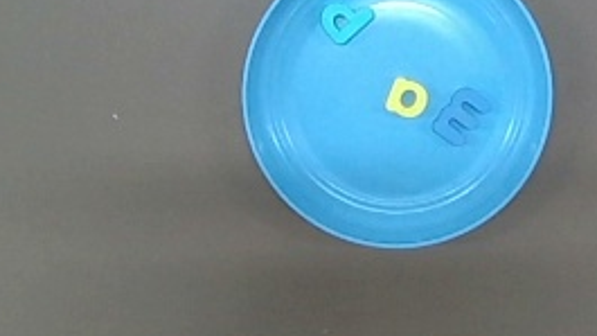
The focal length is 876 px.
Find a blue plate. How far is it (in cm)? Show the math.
Pixel: (355, 184)
Endpoints: (241, 96), (553, 96)
Apparent span = 553 − 241 = 312 px
Actual span ≈ 19.8 cm
Depth = focal length × actual span ÷ apparent span = 876 × 19.8 ÷ 312 = 55.6 cm
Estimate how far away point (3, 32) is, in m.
0.573
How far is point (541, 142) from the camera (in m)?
0.560
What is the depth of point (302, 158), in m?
0.570
